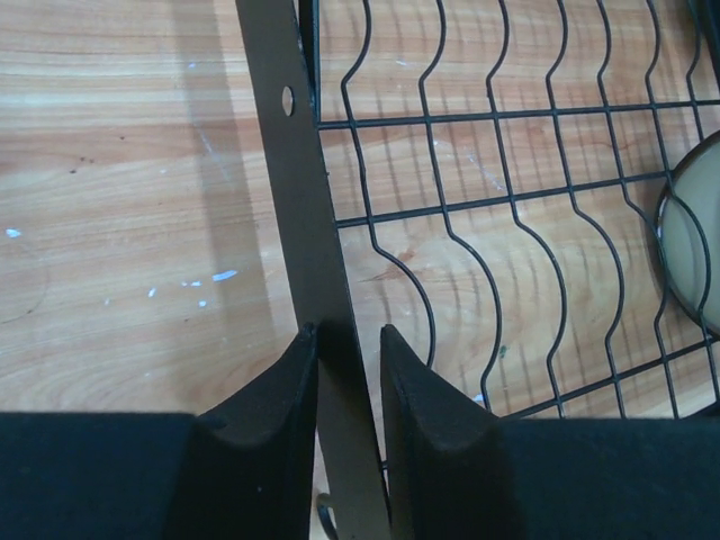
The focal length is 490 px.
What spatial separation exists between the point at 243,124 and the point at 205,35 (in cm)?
3.8

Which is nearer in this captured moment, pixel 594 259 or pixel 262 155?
pixel 262 155

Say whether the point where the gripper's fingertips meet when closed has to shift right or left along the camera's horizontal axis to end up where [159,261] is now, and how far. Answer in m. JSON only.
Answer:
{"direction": "left", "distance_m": 0.071}

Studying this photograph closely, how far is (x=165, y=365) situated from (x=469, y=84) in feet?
0.619

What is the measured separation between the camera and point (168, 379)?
0.171m

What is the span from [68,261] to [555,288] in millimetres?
216

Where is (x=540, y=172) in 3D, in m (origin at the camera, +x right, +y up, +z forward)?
(0.094, 0.050, 0.252)

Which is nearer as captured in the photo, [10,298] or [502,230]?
[10,298]

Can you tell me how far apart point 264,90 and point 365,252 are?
0.082 meters

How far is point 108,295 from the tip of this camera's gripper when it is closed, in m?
0.088

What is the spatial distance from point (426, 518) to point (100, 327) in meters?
0.140

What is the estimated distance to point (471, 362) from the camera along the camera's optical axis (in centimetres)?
22.2

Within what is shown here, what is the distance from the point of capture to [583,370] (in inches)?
9.75

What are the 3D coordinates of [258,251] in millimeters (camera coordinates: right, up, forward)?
(-40, 7, 190)

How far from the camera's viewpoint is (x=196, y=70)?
18.8 cm

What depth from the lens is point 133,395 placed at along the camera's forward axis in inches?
6.55

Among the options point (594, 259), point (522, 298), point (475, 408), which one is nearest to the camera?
point (475, 408)

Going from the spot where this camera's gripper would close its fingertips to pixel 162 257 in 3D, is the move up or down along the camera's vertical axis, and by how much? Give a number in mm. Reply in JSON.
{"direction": "up", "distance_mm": 25}

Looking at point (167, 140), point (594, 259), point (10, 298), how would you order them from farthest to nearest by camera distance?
point (594, 259)
point (167, 140)
point (10, 298)

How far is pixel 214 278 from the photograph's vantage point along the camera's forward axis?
7.16 inches

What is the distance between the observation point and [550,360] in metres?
0.240

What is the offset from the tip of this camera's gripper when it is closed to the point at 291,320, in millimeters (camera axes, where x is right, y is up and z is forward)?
(-25, 0, 43)

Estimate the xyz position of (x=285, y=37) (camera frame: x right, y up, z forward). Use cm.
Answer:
(-2.1, 6.5, 13.6)

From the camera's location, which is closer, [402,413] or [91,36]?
[402,413]

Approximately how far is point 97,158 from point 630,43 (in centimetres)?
30.1

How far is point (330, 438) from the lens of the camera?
0.140m

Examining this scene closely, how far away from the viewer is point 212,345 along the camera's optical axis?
0.179m
